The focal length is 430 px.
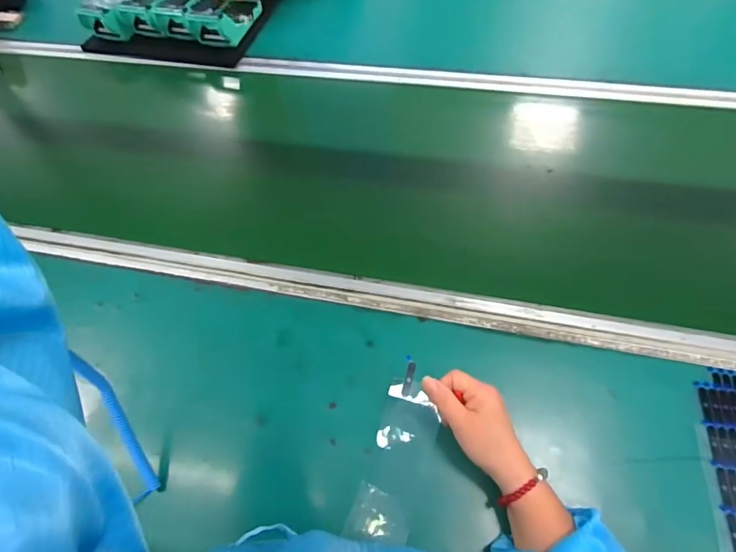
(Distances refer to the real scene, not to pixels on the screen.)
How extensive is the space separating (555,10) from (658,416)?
1.421 m

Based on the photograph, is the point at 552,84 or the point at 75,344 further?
the point at 552,84

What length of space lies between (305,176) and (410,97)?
0.851ft

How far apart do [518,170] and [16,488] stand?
2.701 ft

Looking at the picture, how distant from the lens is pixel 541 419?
0.469m

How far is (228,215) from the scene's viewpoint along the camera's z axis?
1231 millimetres

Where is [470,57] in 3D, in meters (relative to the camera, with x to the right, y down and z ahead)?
(0.350, -0.745, 1.457)

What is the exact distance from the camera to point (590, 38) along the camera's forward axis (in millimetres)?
1425

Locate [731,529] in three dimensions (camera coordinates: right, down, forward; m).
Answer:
(0.340, 0.237, 0.400)

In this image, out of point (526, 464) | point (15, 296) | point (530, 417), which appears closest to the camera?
point (15, 296)

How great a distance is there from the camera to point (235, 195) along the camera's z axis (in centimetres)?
122.9

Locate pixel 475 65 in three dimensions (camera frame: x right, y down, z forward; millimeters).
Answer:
(372, -729, 1479)

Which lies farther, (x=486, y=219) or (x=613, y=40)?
(x=613, y=40)

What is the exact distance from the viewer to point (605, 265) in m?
0.762

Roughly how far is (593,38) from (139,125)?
56.21 inches

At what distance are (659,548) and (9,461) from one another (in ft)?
1.700

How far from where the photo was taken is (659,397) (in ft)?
1.486

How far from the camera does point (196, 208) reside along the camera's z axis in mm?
1167

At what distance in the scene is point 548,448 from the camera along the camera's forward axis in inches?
18.07

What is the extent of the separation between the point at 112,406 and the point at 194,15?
2.402 feet

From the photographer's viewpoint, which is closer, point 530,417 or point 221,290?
point 530,417

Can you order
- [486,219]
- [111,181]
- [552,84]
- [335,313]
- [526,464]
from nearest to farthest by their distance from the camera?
[526,464]
[335,313]
[552,84]
[486,219]
[111,181]

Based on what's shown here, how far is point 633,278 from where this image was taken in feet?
2.398
